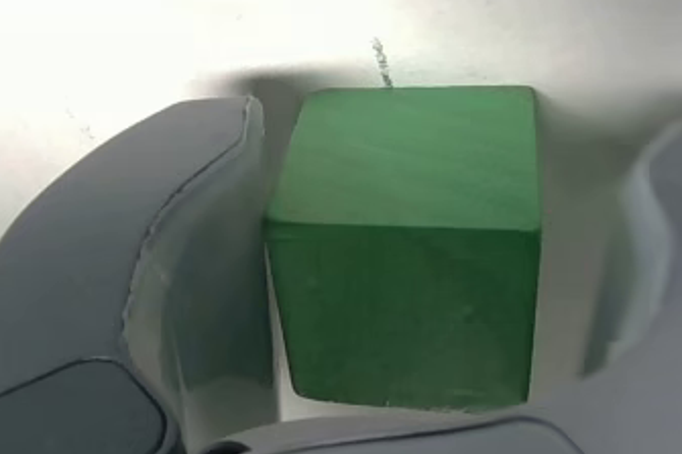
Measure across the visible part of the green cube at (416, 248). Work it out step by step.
Actual span ≈ 3.8 cm
Opposite edges: (267, 248), (540, 248)
Apparent span = 540 - 267 = 273 px
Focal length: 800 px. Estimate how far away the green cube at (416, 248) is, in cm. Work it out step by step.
Depth = focal length · actual span / apparent span = 800 · 3.8 / 273 = 11.1 cm
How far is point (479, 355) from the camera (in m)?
0.118
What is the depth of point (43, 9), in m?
0.151
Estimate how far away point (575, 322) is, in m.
0.165
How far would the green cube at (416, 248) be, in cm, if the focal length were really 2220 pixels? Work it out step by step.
Depth = focal length · actual span / apparent span = 2220 · 3.8 / 273 = 30.9 cm
